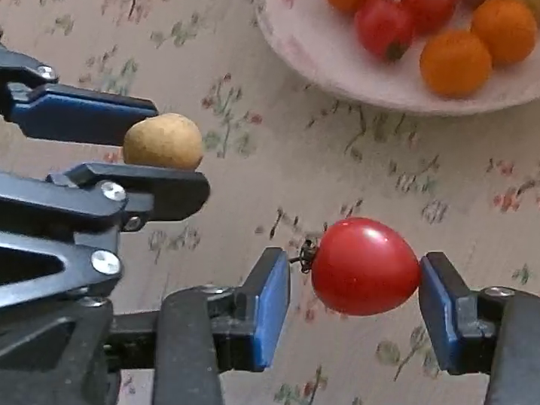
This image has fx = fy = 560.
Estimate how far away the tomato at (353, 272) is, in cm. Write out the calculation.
Real size: about 2.7 cm
Edge pixels: (317, 297), (404, 239)
Size in the image = sqrt((404 - 317)^2 + (297 - 239)^2) = 105 px
Depth = focal length * real size / size in the image = 560 * 2.7 / 105 = 14.4 cm
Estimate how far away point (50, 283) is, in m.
0.100
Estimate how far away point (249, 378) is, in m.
0.194
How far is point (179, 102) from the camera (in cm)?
27.9
